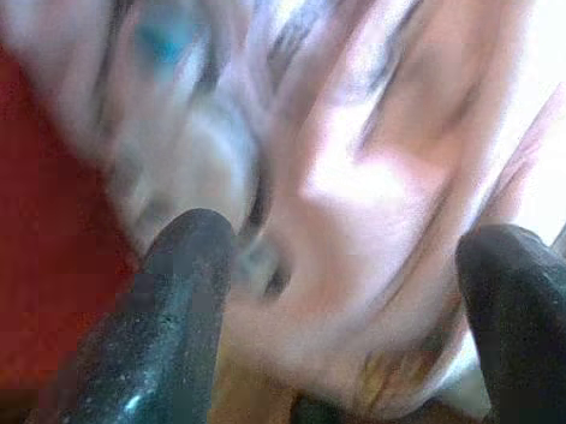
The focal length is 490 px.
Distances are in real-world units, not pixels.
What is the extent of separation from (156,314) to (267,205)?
202 mm

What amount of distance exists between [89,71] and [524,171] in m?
0.230

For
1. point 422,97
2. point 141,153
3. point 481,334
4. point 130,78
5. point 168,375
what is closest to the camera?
point 168,375

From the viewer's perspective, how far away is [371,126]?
0.225m

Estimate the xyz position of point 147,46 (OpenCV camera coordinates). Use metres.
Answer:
(-0.067, -0.081, 0.239)

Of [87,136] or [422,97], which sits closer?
[422,97]

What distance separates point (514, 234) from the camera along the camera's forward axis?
0.088 metres

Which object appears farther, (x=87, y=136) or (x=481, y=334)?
(x=87, y=136)

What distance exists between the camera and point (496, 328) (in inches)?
3.25

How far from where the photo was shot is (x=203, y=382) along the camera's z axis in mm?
76

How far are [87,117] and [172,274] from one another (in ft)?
0.849

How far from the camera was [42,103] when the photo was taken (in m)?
0.319

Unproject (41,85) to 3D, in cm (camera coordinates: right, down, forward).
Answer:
(-14.4, -7.5, 29.2)

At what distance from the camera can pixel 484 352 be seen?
8.8 centimetres

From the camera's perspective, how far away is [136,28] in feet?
0.778

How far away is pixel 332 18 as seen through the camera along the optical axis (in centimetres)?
23.5

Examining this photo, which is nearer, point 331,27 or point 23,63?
point 331,27

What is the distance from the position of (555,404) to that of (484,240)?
1.39 inches

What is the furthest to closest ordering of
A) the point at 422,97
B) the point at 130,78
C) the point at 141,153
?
1. the point at 141,153
2. the point at 130,78
3. the point at 422,97

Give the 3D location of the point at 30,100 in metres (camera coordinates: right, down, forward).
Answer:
(-0.159, -0.071, 0.310)

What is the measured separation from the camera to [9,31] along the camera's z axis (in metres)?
0.255

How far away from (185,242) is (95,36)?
0.205m
